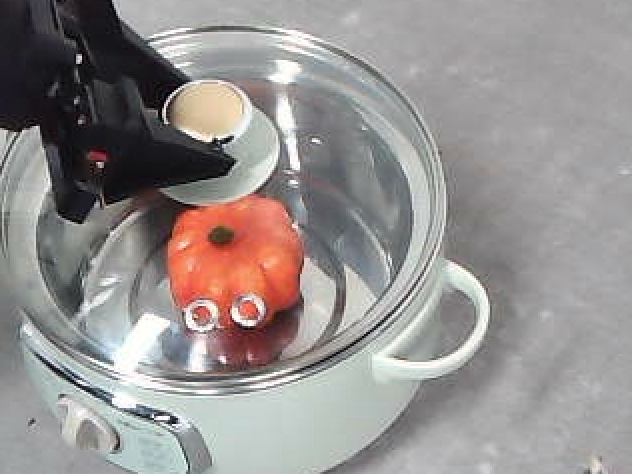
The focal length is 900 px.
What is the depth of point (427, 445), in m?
0.54
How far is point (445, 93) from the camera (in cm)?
70.0
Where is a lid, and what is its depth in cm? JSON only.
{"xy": [293, 183], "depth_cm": 57.6}
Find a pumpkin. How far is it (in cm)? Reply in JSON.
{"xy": [233, 255], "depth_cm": 49.3}
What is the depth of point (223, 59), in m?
0.54
